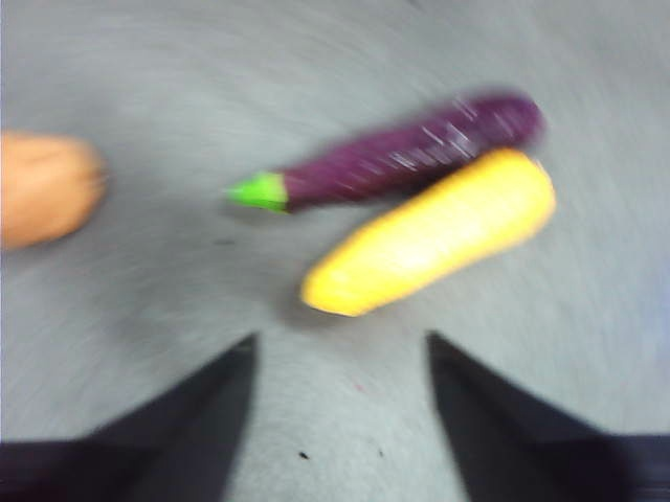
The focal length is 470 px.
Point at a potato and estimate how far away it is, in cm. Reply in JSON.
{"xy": [42, 187], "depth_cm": 24.4}
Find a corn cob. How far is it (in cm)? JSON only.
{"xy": [434, 236], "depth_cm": 23.7}
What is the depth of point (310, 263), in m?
0.273
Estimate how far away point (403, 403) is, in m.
0.251
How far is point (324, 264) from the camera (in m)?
0.249
